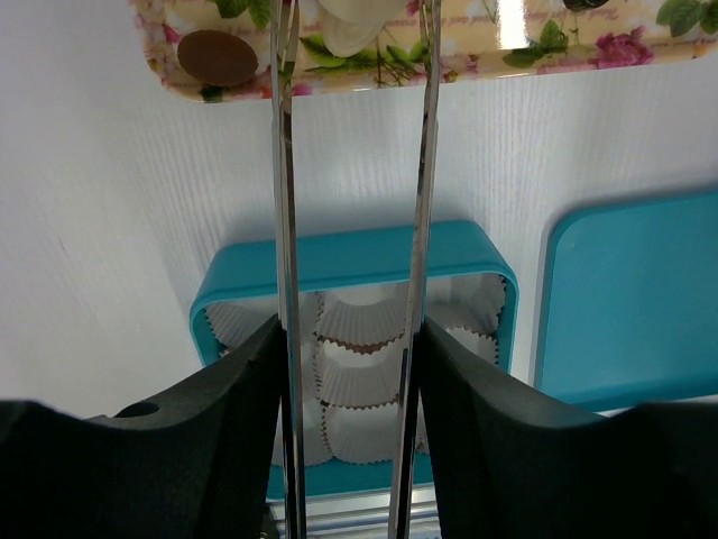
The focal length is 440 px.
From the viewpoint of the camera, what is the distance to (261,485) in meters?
0.097

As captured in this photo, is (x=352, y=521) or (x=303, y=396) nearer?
(x=303, y=396)

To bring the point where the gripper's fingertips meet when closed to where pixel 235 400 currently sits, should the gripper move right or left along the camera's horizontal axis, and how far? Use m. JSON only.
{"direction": "left", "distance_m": 0.020}

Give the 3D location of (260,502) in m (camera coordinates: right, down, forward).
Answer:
(-0.022, 0.051, 0.098)

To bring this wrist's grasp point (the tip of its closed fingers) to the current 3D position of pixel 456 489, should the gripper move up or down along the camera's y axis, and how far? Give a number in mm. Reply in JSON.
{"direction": "down", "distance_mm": 23}

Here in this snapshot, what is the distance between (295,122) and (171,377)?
214mm

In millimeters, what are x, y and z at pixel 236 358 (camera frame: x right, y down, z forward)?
(-29, 20, 103)

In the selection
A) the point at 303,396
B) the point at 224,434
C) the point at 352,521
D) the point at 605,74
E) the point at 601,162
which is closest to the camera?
the point at 224,434

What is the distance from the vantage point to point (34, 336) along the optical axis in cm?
30.6

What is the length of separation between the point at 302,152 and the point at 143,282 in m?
0.139

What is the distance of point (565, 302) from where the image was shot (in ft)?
1.042

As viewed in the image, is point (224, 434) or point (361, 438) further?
point (361, 438)

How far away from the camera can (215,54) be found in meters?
0.206

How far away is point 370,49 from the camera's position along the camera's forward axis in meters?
0.225

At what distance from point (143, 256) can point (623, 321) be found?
13.57 inches

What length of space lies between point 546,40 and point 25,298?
1.162 feet

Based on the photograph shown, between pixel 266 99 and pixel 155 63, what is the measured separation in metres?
0.054

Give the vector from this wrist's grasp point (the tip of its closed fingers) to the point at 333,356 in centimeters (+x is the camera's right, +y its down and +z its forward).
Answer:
(-1.6, 4.4, 17.7)

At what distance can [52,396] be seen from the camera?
336 millimetres

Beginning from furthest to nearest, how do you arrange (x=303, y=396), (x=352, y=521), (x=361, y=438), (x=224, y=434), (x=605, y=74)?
1. (x=352, y=521)
2. (x=361, y=438)
3. (x=303, y=396)
4. (x=605, y=74)
5. (x=224, y=434)

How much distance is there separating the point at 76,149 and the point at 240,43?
0.116 m

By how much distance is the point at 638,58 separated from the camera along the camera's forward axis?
22.2 centimetres

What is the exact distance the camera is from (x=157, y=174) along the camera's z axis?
25.3 cm

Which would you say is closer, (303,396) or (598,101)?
(598,101)

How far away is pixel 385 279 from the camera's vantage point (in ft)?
0.751

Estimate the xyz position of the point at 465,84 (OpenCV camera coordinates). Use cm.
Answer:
(5.7, -10.2, 23.9)

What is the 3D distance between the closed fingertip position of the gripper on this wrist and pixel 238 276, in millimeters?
115
